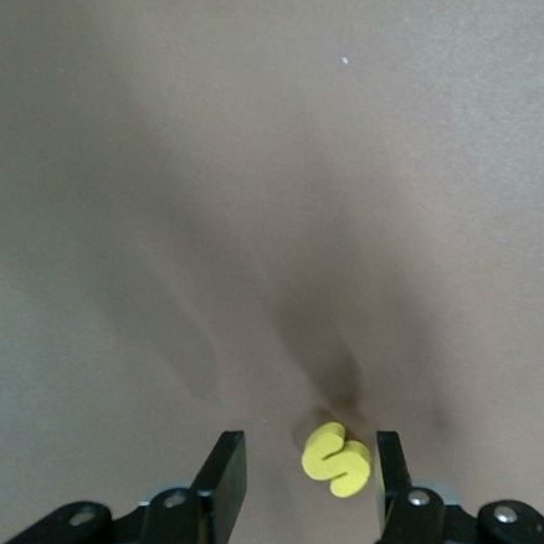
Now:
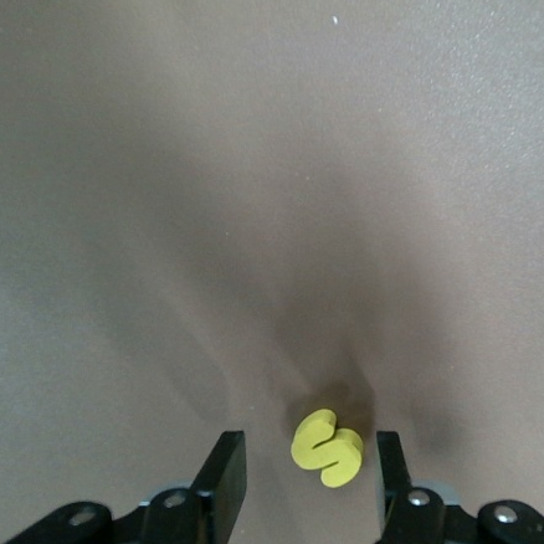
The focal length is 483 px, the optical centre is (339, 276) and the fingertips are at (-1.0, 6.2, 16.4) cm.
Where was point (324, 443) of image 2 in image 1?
[334, 455]
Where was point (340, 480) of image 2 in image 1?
[349, 490]
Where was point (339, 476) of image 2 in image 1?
[348, 486]
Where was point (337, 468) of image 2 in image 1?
[346, 479]
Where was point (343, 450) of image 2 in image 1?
[352, 461]
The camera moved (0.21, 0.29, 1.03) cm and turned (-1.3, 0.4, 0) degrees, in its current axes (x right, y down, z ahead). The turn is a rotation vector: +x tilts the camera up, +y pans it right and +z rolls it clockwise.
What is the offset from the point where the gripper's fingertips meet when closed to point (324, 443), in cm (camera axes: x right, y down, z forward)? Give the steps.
Same point in image 1: (334, 455)
Lens distortion: small
Corrected for the turn = (334, 455) rotated by (1.3, -0.4, 0) degrees = (331, 443)
Disparity in x = 331 - 324 = 7 px, too small to triangulate
Depth ~ 15.9 cm
Right of the camera = (x - centre x) * depth / focal length = (324 - 339) * 15.9 / 483 = -0.5 cm
Down from the camera = (y - centre y) * depth / focal length = (443 - 276) * 15.9 / 483 = 5.5 cm
From the fingertips = (right, down, depth) - fingertips = (-0.5, 5.5, 15.9) - (-1.0, 6.2, 16.4) = (0.5, -0.7, -0.5) cm
Between the fingers? yes
